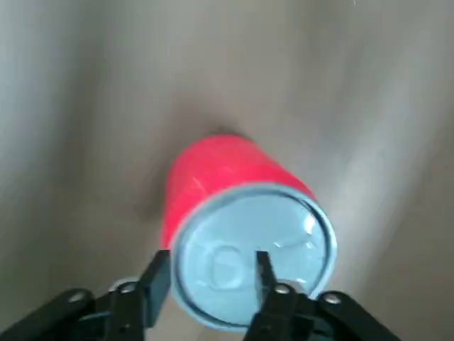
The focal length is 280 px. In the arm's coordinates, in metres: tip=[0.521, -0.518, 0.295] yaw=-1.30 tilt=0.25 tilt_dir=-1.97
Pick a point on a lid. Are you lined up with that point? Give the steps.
Lid: pixel (274, 219)
Where the gripper would land: (195, 184)
Error right in the image ~ 0.072 m
Error up in the image ~ -0.025 m
Image right, in the arm's axes = (cos(yaw), sin(yaw)) = (cos(-1.30), sin(-1.30)) = (0.267, -0.964)
Image up, in the arm's axes = (-sin(yaw), cos(yaw)) = (0.964, 0.267)
Move = error right * image right + error up * image up = 0.072 * (0.267, -0.964) + (-0.025) * (0.964, 0.267) = (-0.005, -0.076) m
New position = tip + move = (0.521, -0.518) + (-0.005, -0.076) = (0.516, -0.594) m
Length of the move = sqrt((-0.005)**2 + (-0.076)**2) = 0.076 m
Lined up (within 0.02 m)? 0.076 >= 0.02, so no
